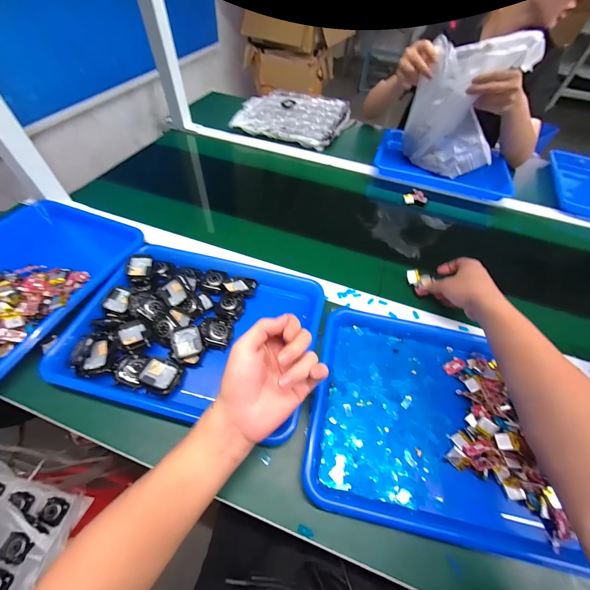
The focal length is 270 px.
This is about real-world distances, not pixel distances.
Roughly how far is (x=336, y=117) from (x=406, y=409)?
829mm

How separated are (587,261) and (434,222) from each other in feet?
2.392

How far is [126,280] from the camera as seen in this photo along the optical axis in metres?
0.438

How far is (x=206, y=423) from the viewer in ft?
0.843

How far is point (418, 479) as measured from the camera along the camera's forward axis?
316 mm

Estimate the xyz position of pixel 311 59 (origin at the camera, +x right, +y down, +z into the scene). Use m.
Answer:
(0.098, -1.375, 1.586)

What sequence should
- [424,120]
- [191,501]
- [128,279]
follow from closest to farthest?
[191,501] < [128,279] < [424,120]

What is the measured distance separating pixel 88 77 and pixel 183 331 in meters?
1.284

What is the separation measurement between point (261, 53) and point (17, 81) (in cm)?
121.8

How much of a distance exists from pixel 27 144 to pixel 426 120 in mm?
808

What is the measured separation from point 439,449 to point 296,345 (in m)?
0.234

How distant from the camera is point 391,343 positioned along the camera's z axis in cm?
41.5

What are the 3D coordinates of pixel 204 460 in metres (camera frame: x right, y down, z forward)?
(-0.082, 0.149, 0.245)

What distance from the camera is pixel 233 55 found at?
1.612 metres

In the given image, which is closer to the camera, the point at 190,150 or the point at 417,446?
the point at 417,446

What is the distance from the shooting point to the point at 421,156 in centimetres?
69.0

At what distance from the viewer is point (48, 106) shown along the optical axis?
0.982 meters

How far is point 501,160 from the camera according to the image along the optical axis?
28.35 inches

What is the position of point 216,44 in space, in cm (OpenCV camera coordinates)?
(-45.0, -143.2, 155.4)

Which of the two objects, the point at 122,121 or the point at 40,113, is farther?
the point at 122,121

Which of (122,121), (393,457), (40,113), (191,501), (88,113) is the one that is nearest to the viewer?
(191,501)

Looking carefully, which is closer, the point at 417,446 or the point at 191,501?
the point at 191,501

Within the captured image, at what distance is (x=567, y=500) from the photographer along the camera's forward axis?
23.1 cm
